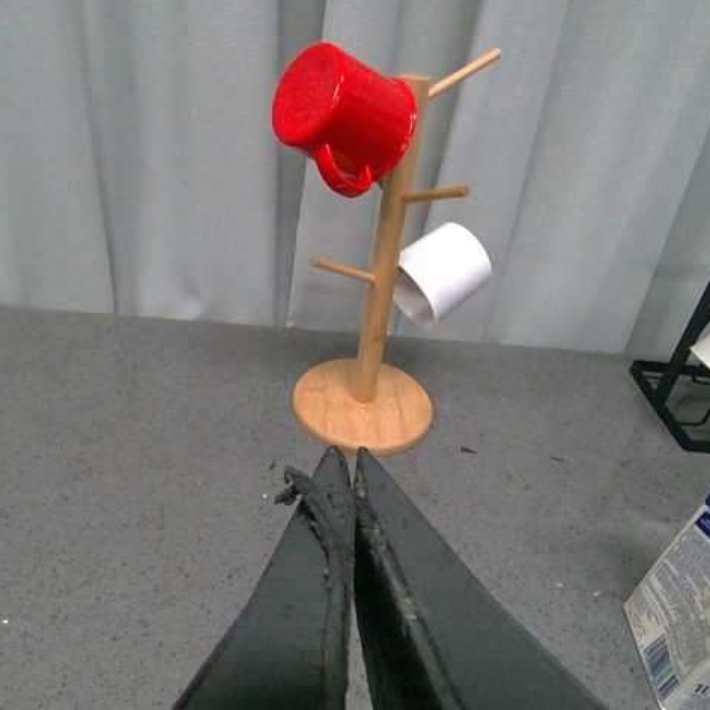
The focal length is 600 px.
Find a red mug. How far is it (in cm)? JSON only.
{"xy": [342, 109], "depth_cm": 36.1}
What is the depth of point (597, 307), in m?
0.661
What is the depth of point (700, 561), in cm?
34.4
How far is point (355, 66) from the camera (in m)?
0.367
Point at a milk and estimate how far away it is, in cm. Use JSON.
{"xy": [703, 590], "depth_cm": 33.9}
